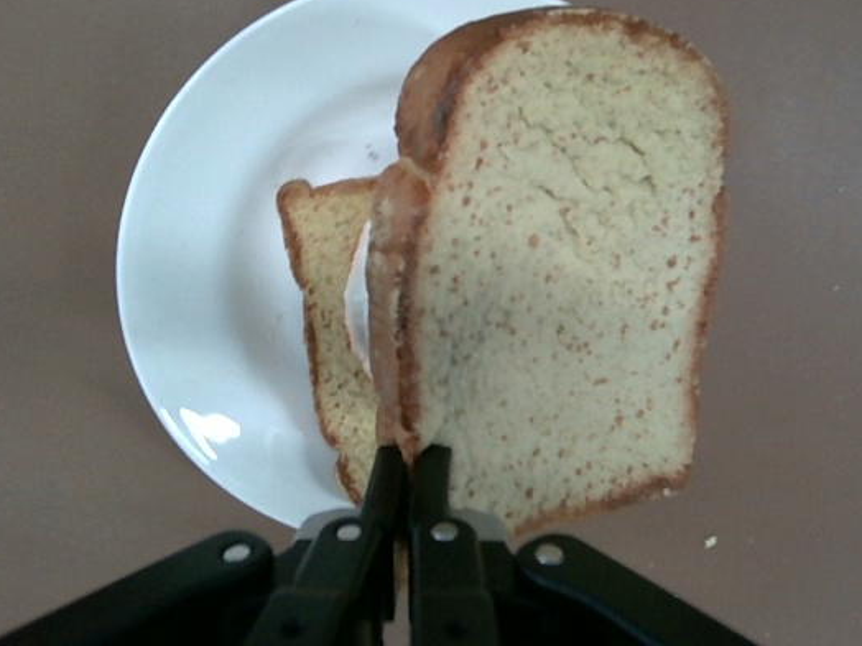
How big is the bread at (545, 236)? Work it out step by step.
Actual size ~ 12.8 cm
Endpoints: (522, 530), (564, 9)
Size in pixels = sqrt((564 - 522)**2 + (530 - 9)**2) = 523 px
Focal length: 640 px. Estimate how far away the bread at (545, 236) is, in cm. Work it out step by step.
Distance = focal length * actual size / size in pixels = 640 * 12.8 / 523 = 15.7 cm
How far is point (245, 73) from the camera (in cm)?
21.2
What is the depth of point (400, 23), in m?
0.220
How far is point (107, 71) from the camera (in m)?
0.230
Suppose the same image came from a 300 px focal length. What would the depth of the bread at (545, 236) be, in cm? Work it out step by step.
Distance = focal length * actual size / size in pixels = 300 * 12.8 / 523 = 7.3 cm
